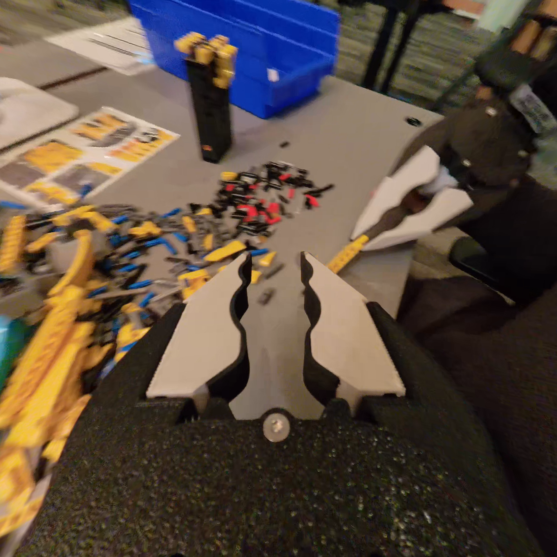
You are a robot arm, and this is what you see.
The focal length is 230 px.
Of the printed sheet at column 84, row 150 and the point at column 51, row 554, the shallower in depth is the point at column 51, row 554.
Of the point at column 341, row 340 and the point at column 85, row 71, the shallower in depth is the point at column 341, row 340.
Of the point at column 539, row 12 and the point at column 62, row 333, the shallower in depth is the point at column 62, row 333.
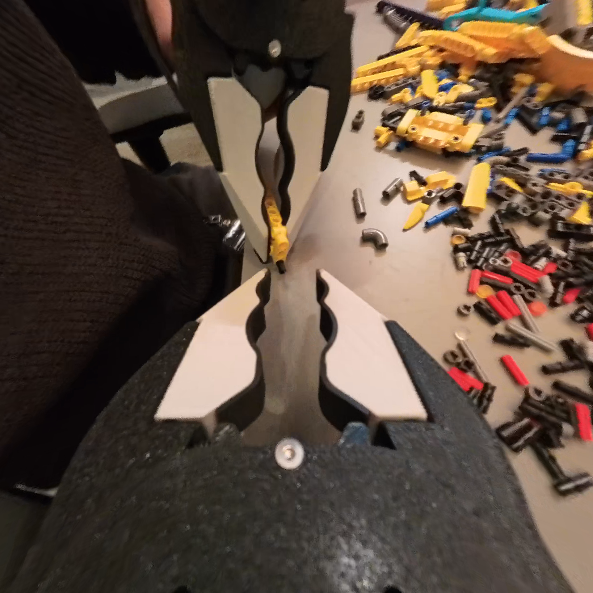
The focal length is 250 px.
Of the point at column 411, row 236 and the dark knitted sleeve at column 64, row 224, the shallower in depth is the dark knitted sleeve at column 64, row 224.
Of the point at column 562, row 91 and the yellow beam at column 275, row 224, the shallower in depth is the yellow beam at column 275, row 224.
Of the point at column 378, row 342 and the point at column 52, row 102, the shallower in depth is the point at column 378, row 342.
